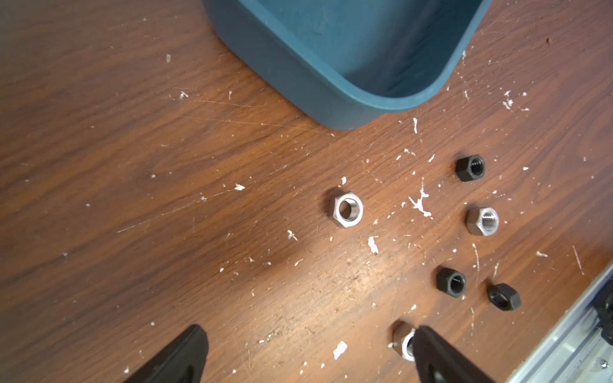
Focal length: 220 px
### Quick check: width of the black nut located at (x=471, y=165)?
26 millimetres

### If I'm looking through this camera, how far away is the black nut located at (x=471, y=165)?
201 millimetres

